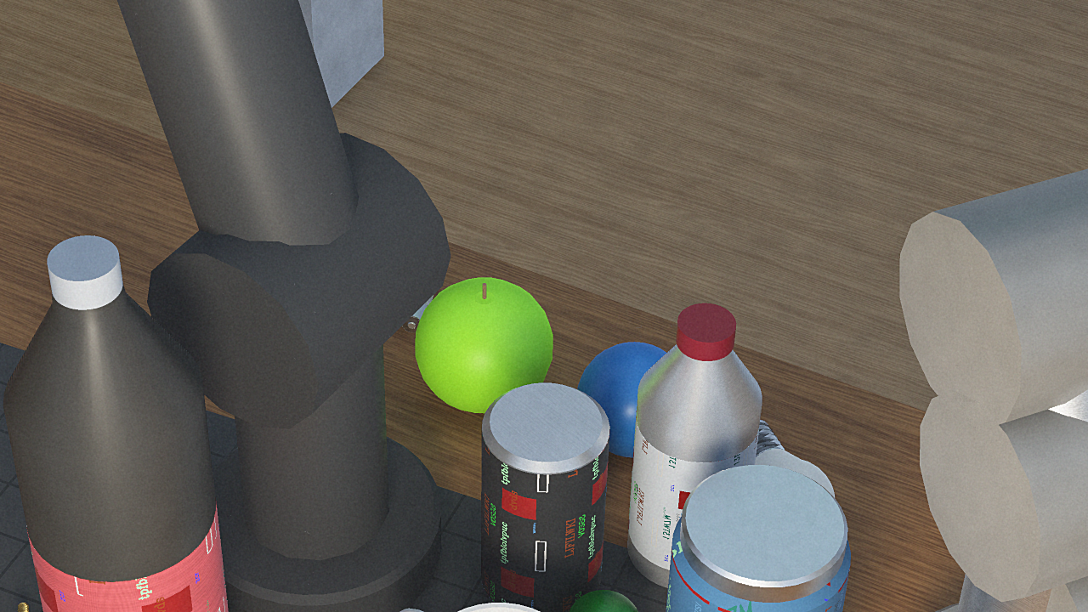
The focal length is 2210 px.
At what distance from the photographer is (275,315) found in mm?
1030

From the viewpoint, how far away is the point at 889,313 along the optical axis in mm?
2500

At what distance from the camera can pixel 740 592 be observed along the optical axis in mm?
1055

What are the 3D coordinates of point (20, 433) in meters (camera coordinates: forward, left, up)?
(0.963, 0.228, -0.055)

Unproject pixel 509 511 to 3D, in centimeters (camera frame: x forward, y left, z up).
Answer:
(114.0, 1.8, -10.6)

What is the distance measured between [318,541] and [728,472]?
225 millimetres

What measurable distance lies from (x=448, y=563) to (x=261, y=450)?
0.147 metres

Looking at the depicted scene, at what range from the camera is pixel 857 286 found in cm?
253.2

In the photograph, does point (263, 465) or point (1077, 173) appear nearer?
point (1077, 173)

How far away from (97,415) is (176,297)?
0.128 metres

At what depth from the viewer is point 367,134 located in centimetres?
272.6

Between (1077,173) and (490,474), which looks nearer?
(1077,173)

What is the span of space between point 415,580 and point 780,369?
0.289 metres

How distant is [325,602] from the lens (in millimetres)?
1160

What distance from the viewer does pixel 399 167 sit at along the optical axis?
3.588ft

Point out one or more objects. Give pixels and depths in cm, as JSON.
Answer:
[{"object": "bottle", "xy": [113, 450], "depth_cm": 95.4}, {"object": "can", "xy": [543, 496], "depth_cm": 112.6}]

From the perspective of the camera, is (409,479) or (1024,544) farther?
(409,479)

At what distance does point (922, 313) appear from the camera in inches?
39.38
